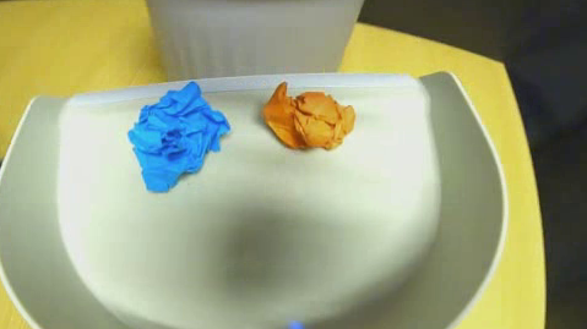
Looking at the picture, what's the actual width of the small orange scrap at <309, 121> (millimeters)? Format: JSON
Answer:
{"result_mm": 43}
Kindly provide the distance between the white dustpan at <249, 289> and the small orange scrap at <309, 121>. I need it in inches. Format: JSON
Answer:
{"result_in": 3.6}
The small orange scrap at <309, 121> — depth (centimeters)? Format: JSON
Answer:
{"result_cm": 17.7}
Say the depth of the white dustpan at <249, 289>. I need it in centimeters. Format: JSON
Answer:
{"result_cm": 16.6}
